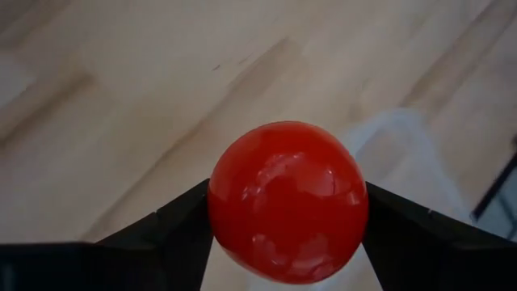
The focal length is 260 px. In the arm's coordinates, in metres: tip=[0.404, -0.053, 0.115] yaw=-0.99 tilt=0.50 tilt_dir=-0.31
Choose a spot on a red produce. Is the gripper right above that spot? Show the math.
Red produce: at (287, 200)
Spot straight below the gripper: (284, 194)
Error right in the image ≈ -0.017 m
Error up in the image ≈ 0.007 m (measured in the arm's xy plane; from this camera angle, the point appears below the landing spot)
Image right, in the arm's axes = (cos(yaw), sin(yaw)) = (cos(-0.99), sin(-0.99)) = (0.549, -0.836)
Image up, in the arm's axes = (-sin(yaw), cos(yaw)) = (0.836, 0.549)
Move = error right × image right + error up × image up = -0.017 × (0.549, -0.836) + 0.007 × (0.836, 0.549) = (-0.003, 0.018) m
Goal = tip + move = (0.404, -0.053) + (-0.003, 0.018) = (0.401, -0.035) m
Length of the move = √((-0.003)² + 0.018²) = 0.018 m
Lined up (within 0.02 m)? 0.018 < 0.02, so yes
